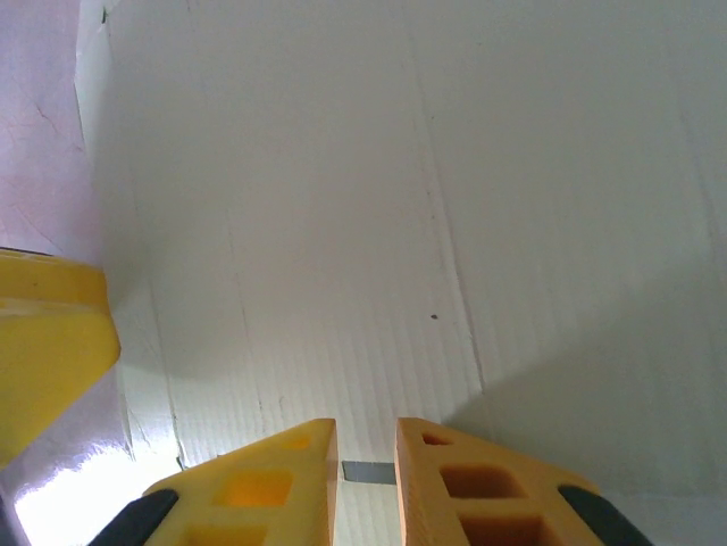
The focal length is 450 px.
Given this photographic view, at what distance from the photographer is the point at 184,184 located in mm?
154

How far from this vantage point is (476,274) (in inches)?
3.82

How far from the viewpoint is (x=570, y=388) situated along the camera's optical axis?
0.088 metres

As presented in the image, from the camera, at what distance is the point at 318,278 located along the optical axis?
0.402 ft

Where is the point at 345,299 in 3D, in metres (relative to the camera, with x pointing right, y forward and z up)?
(-0.003, 0.117, -0.007)

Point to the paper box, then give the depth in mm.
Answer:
(398, 193), 107 mm

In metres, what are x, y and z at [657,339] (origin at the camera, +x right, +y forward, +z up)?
(0.054, 0.080, -0.012)

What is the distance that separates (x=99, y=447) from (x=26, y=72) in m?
0.180

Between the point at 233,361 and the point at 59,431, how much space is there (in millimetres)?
139

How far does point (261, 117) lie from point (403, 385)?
8.6 cm

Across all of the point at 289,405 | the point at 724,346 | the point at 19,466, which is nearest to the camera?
the point at 724,346

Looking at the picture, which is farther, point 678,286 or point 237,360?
point 237,360

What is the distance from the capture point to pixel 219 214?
0.474 feet

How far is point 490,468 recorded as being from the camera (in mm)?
71

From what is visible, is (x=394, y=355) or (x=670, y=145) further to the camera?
(x=394, y=355)

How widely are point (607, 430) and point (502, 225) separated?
1.76 inches

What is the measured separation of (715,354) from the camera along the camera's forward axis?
7.6cm

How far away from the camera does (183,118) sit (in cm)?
15.2
